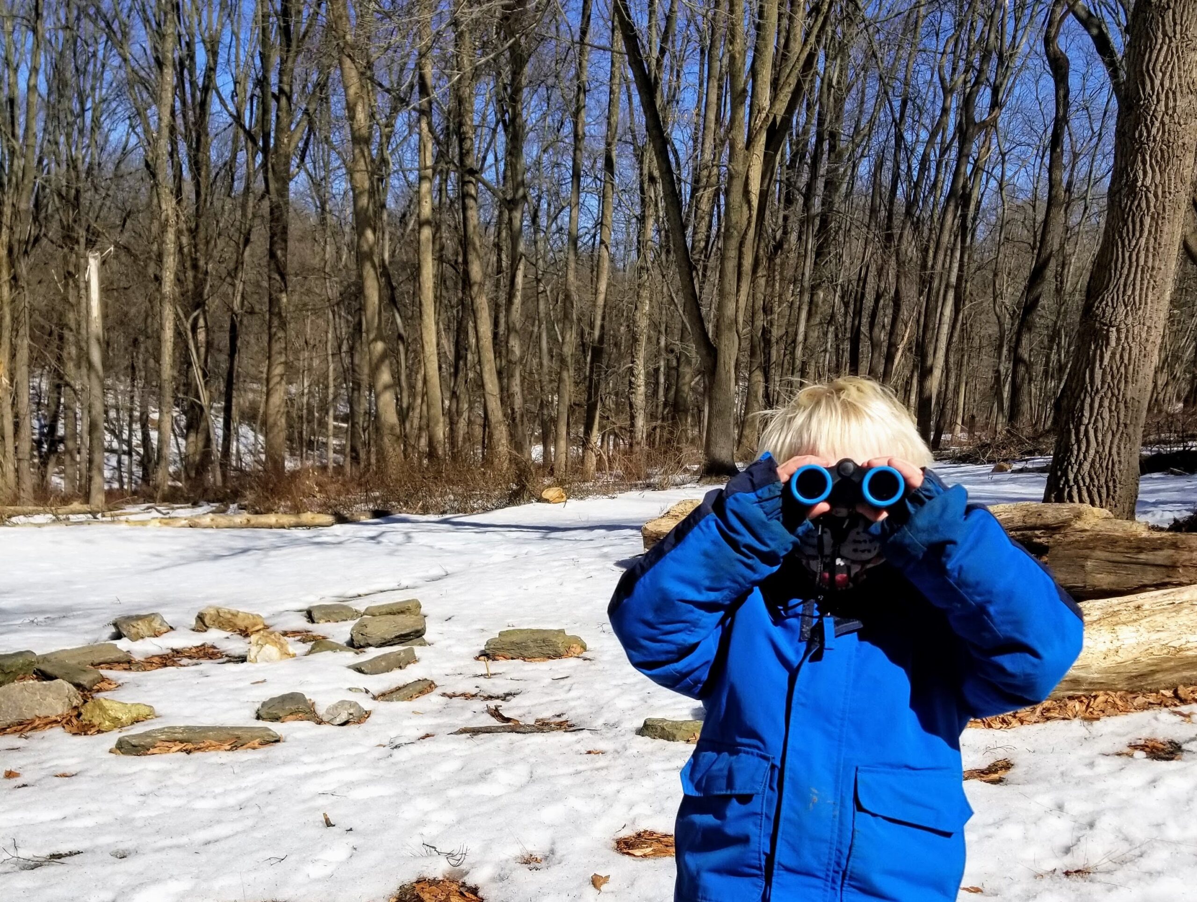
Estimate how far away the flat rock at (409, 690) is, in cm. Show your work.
Edges: (378, 700), (432, 680)
Physical span ≈ 34.5 cm
Span in the image = √((432 - 378)² + (700 - 680)²) = 58 px
Focal length ≈ 930 px
Depth = focal length × physical span / span in the image = 930 × 34.5 / 58 = 553.2 cm
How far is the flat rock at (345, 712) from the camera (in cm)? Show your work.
Edges: (321, 717), (370, 712)
Physical span ≈ 27.2 cm
Span in the image = √((370 - 321)² + (717 - 712)²) = 49 px
Depth = focal length × physical span / span in the image = 930 × 27.2 / 49 = 516.2 cm
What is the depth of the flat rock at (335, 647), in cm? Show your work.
Edges: (305, 653), (358, 652)
Physical span ≈ 36.9 cm
Span in the image = √((358 - 305)² + (653 - 652)²) = 53 px
Depth = focal length × physical span / span in the image = 930 × 36.9 / 53 = 647.5 cm
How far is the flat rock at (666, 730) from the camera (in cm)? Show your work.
Edges: (640, 727), (700, 731)
Physical span ≈ 29.3 cm
Span in the image = √((700 - 640)² + (731 - 727)²) = 60 px
Depth = focal length × physical span / span in the image = 930 × 29.3 / 60 = 454.1 cm
